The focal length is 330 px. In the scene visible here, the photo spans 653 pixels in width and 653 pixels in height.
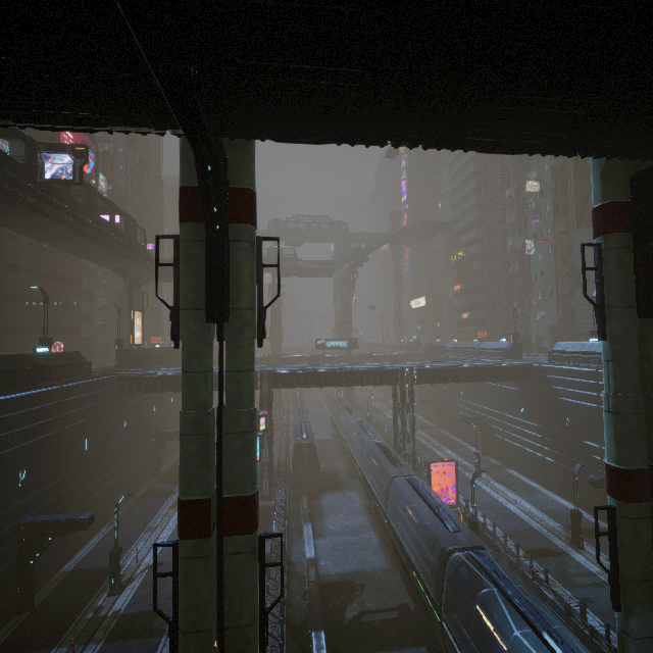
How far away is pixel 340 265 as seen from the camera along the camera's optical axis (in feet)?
224

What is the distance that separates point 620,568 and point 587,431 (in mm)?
20060

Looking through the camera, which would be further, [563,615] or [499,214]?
[499,214]

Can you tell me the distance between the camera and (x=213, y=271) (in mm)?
8953

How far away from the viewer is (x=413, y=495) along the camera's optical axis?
76.0 ft

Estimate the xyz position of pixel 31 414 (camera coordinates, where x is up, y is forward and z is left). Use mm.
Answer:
(-5123, 18953, 17147)

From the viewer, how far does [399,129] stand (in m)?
8.63

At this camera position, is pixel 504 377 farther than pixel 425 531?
Yes

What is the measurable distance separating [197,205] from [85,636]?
2189 cm

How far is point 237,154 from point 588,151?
34.6 feet

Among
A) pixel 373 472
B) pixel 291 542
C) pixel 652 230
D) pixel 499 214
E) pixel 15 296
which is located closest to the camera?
pixel 652 230

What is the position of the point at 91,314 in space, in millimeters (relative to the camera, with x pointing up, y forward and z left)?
(1534, 42688, 30748)

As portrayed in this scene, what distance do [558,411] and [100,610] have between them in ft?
120

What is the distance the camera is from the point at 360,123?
840 cm

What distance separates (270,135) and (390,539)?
25.3 m

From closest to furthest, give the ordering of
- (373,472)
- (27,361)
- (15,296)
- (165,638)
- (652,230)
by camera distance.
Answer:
(652,230) < (165,638) < (27,361) < (373,472) < (15,296)

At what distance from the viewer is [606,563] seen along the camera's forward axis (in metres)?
21.0

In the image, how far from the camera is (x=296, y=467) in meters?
31.7

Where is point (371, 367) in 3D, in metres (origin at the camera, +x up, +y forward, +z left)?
(-3.80, 30.06, -4.18)

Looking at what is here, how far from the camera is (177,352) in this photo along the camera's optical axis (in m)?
45.6

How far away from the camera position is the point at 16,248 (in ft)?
103

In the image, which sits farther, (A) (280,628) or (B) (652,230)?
(A) (280,628)

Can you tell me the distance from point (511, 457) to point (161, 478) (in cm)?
3861
